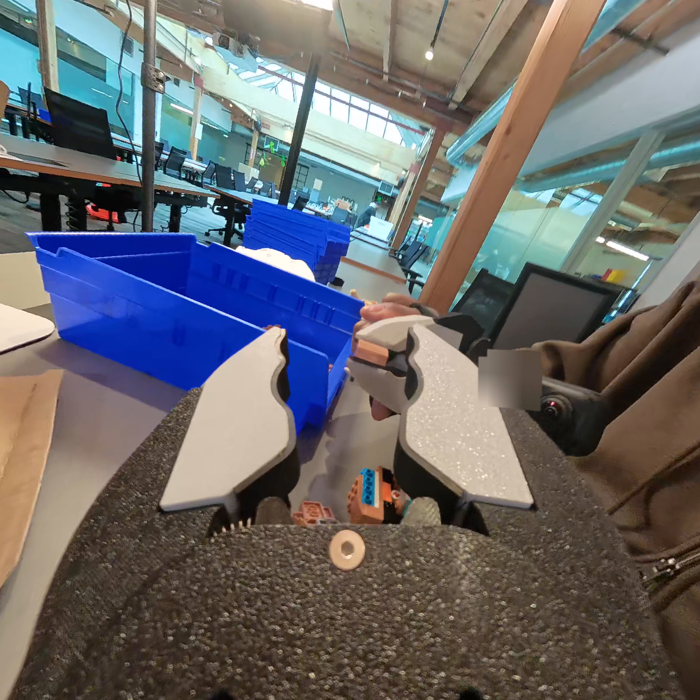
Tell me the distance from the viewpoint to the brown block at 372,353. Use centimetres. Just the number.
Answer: 14.7
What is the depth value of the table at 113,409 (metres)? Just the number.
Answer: 0.248
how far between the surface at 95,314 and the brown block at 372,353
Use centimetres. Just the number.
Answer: 28.0
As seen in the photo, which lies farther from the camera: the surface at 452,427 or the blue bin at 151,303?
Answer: blue bin at 151,303
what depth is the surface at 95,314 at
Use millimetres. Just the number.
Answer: 273
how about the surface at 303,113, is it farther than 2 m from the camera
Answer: no
